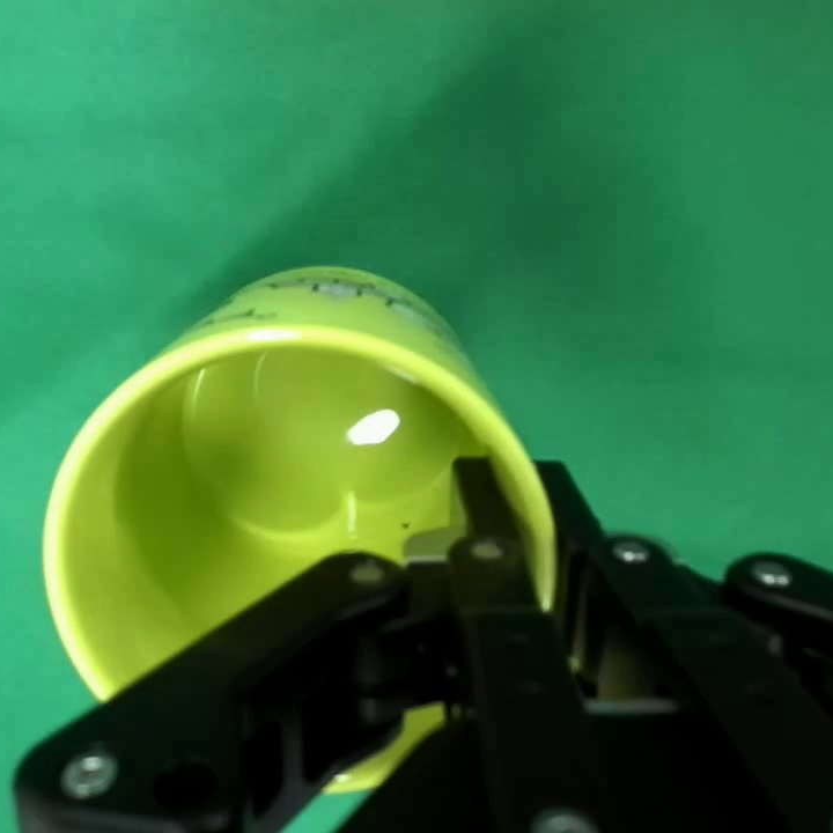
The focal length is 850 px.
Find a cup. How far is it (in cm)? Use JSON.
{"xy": [262, 455], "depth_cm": 22.5}
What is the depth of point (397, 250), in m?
0.226
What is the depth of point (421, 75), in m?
0.216
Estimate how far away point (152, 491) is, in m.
0.194
